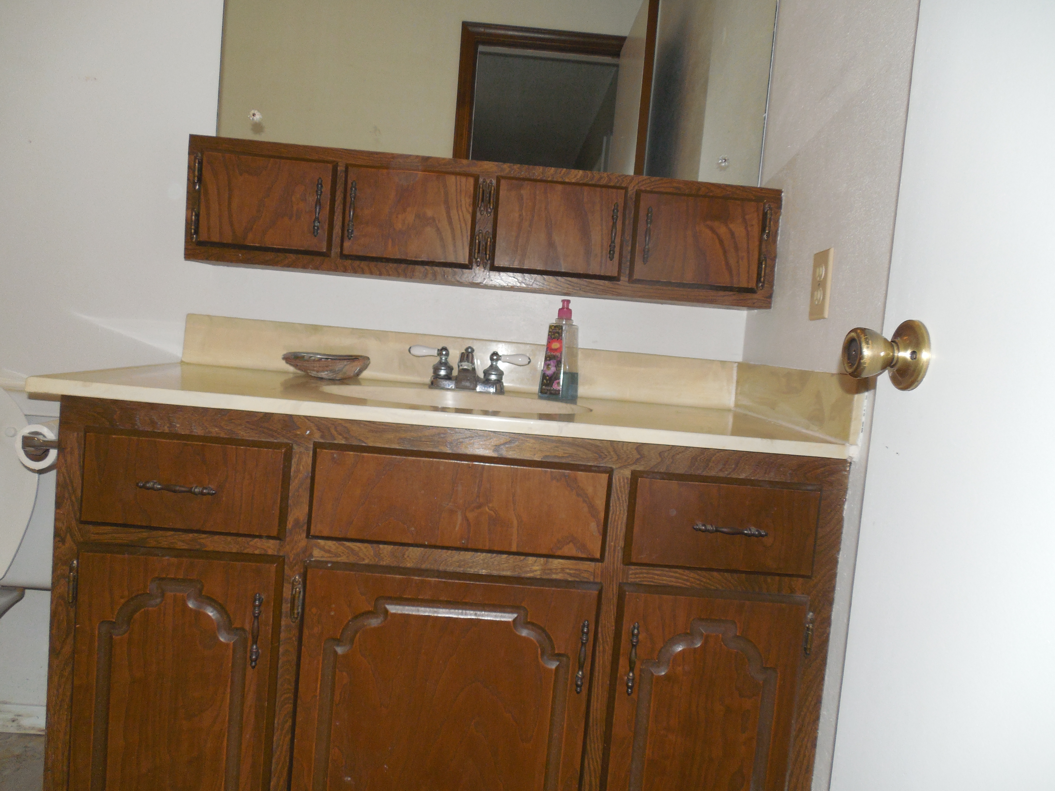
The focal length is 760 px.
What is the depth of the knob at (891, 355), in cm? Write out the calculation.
Edge pixels: (841, 355), (930, 355)
True span ≈ 8.6 cm
Span in pixels = 930 - 841 = 89 px
Distance from the camera = focal length × true span / span in pixels = 760 × 8.6 / 89 = 73.4 cm
